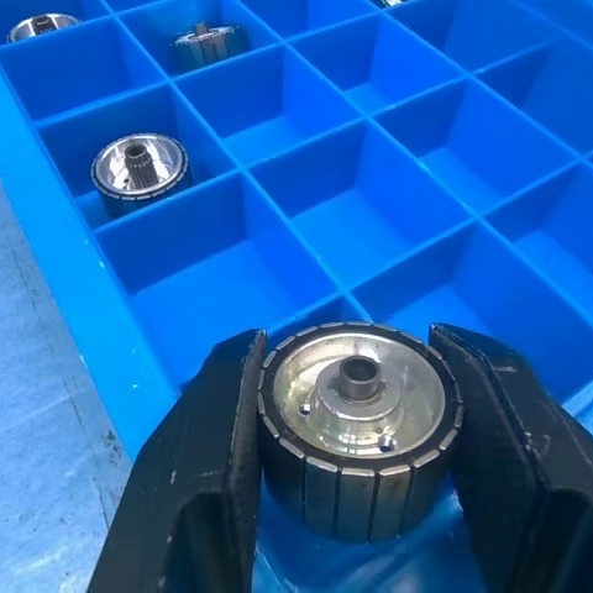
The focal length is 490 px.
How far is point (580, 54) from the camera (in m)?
0.197
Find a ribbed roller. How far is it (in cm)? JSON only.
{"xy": [356, 426], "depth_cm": 7.5}
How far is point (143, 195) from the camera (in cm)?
16.5
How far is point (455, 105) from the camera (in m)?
0.194
